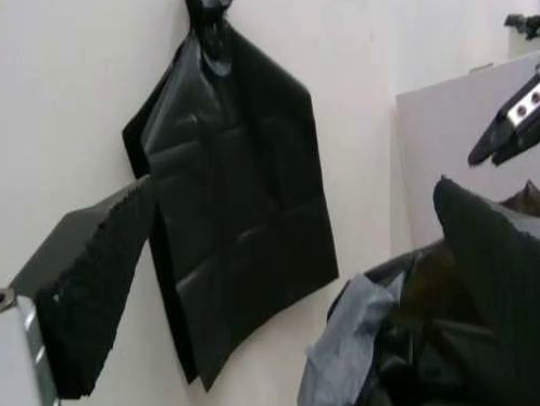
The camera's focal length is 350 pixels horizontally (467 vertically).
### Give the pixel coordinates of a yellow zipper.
This photo doesn't show any yellow zipper.

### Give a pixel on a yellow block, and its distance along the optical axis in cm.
This photo doesn't show any yellow block.

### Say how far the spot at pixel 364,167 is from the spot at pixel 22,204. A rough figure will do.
62 centimeters.

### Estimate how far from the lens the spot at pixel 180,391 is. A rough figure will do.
49 centimeters.

